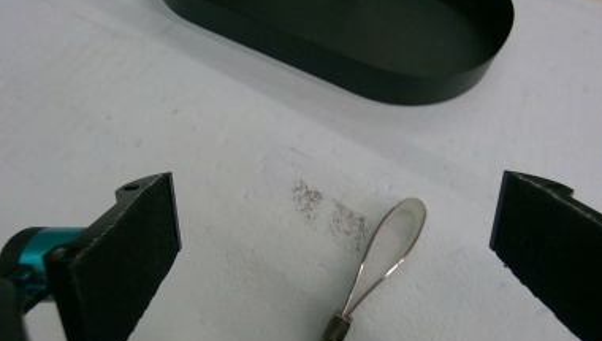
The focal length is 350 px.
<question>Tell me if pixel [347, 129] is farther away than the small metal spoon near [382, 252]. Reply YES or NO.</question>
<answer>YES</answer>
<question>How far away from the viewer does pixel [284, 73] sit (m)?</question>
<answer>0.253 m</answer>
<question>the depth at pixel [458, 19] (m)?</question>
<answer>0.282 m</answer>
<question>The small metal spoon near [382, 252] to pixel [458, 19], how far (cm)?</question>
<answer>20.9 cm</answer>
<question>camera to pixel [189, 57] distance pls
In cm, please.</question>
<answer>25.7 cm</answer>
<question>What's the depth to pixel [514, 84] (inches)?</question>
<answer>10.0 in</answer>
